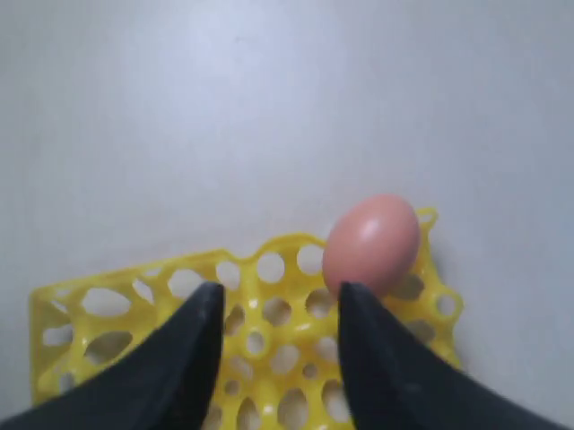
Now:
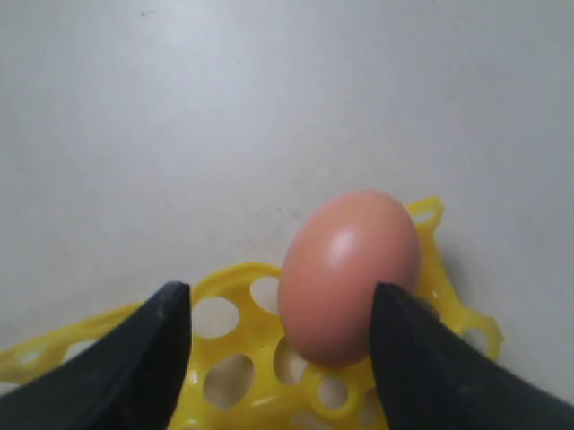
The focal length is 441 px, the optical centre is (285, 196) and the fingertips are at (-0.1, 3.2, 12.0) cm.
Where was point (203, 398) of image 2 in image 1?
[261, 317]
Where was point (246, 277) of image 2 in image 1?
[296, 243]
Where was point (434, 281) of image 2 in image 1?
[424, 263]
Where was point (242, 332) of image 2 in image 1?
[284, 284]
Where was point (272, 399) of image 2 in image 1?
[309, 325]
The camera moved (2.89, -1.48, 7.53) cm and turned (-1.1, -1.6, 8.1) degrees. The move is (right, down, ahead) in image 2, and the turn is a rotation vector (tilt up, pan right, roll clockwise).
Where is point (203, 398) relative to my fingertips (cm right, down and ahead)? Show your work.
Same point in image 1: (261, 317)
Lens distortion: small
Corrected for the turn = (261, 317) rotated by (1.1, 1.6, -8.1) degrees = (290, 309)
Disparity in y = 309 − 398 = -89 px
Pixels from centre = 309 − 196 = 113 px
Depth = (focal length × move down − pixels from centre × move ahead) / disparity = (441 × (-1.48) − 113 × 7.53) / (-89) = (-652.68 − 850.89) / (-89) = -1503.57 / (-89) = 16.9 cm
Right of the camera = (x − centre x) × depth / focal length = (203 − 285) × 16.9 / 441 = -3.1 cm
Down from the camera = (y − centre y) × depth / focal length = (398 − 196) × 16.9 / 441 = 7.7 cm
From the fingertips = (right, down, depth) − fingertips = (-3.1, 7.7, 16.9) − (-0.1, 3.2, 12.0) = (-3.0, 4.5, 4.9) cm
Is that point where the fingertips would close? no
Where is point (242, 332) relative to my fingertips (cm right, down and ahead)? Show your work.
Same point in image 1: (284, 284)
Lens distortion: small
Corrected for the turn = (284, 284) rotated by (1.1, 1.6, -8.1) degrees = (308, 274)
Disparity in x = 308 − 242 = 66 px
Pixels from centre = 308 − 285 = 23 px
Depth = (focal length × move right − pixels from centre × move ahead) / disparity = (441 × 2.89 − 23 × 7.53) / 66 = (1274.49 − 173.19) / 66 = 1101.3 / 66 = 16.7 cm
Right of the camera = (x − centre x) × depth / focal length = (242 − 285) × 16.7 / 441 = -1.6 cm
Down from the camera = (y − centre y) × depth / focal length = (332 − 196) × 16.7 / 441 = 5.2 cm
From the fingertips = (right, down, depth) − fingertips = (-1.6, 5.2, 16.7) − (-0.1, 3.2, 12.0) = (-1.5, 2.0, 4.7) cm
Is that point where the fingertips would close? no
